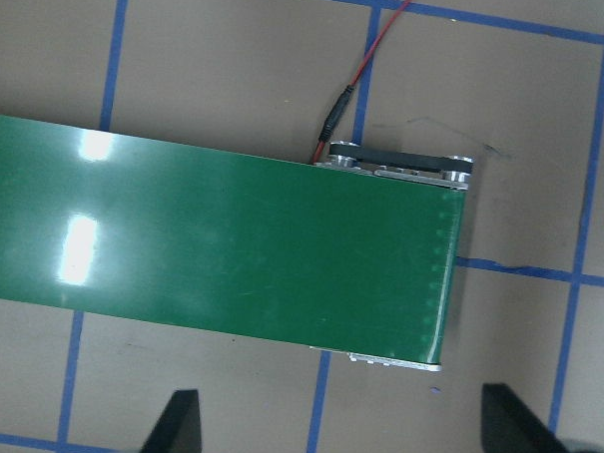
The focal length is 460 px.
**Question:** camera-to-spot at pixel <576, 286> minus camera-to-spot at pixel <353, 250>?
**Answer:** 72 mm

